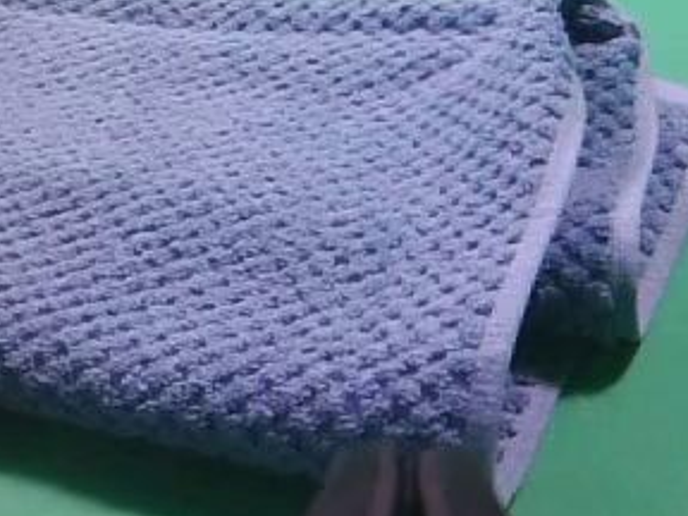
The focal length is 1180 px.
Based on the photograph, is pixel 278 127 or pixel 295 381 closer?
pixel 295 381

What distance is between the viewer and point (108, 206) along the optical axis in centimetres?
35.1

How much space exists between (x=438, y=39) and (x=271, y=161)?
0.077m

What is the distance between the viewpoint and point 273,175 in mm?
351

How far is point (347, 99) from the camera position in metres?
0.385

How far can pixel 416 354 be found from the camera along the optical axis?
0.279 meters

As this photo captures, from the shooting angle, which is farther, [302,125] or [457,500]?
[302,125]

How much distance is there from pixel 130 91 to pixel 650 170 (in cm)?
17.9

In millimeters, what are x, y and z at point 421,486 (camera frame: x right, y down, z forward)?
(7, 21, 109)

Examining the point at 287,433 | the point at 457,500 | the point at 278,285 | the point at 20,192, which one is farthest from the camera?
the point at 20,192

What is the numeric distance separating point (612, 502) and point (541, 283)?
0.059 metres

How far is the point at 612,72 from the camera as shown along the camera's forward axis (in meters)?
0.373

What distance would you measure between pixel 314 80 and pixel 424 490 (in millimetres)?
299

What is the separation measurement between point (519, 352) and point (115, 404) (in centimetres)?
10.7

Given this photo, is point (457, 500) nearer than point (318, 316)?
Yes

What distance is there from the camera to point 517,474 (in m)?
0.291

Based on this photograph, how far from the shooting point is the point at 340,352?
289mm

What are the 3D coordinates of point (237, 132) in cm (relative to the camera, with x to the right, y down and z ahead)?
(-3.4, -4.0, 37.7)

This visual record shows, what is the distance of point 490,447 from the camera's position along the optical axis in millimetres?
269

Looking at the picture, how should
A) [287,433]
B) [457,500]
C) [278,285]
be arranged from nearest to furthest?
[457,500], [287,433], [278,285]

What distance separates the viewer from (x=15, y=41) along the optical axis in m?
0.446

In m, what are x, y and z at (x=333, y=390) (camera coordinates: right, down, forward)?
(-0.002, 0.031, 0.281)
